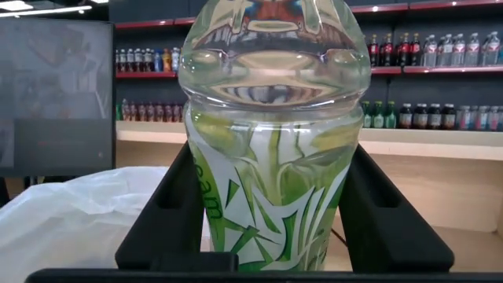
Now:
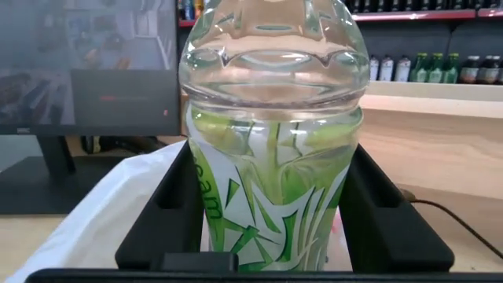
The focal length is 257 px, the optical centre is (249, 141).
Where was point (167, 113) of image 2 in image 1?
[102, 155]
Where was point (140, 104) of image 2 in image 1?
[77, 148]
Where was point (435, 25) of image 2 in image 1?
[374, 78]
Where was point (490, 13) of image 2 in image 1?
[413, 70]
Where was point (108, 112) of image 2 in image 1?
[46, 155]
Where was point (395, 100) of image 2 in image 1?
hidden
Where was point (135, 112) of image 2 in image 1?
[72, 155]
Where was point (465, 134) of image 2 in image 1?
hidden
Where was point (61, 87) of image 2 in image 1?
[3, 133]
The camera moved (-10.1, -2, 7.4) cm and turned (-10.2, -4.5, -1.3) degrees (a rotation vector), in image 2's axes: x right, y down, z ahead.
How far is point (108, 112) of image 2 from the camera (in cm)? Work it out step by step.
In image 1: (46, 155)
Lens distortion: small
Without the rotation = (46, 155) rotated by (10.2, 4.5, 1.3) degrees = (76, 105)
Disparity in x = 76 - 108 = -32 px
Pixels from centre = 76 - 249 = -173 px
Depth = (focal length * move right - pixels from centre * move ahead) / disparity = (257 * (-10.1) - (-173) * 7.4) / (-32) = (-2595.7 - (-1280.2)) / (-32) = -1315.5 / (-32) = 41.1 cm
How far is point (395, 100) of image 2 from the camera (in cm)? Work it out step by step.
In image 1: hidden, so can't triangulate
Depth ~ 32.4 cm
